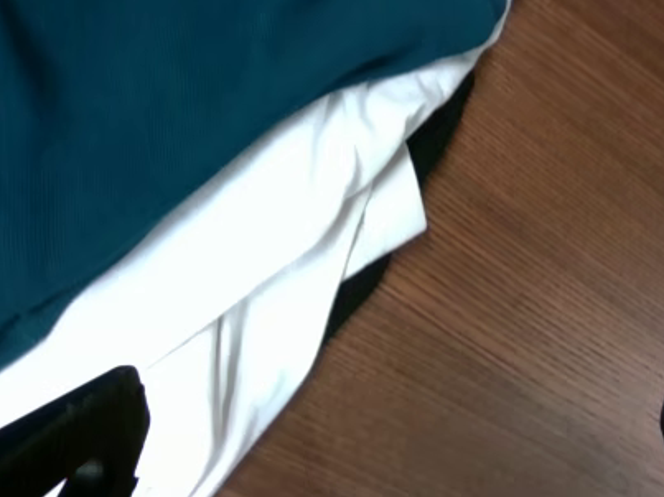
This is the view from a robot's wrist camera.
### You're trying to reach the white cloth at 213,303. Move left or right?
Hmm, left.

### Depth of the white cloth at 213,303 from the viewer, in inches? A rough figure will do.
It's 7 in away.

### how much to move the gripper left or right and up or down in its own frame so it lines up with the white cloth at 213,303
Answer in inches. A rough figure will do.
It's 2 in left and 1 in down in the gripper's frame.

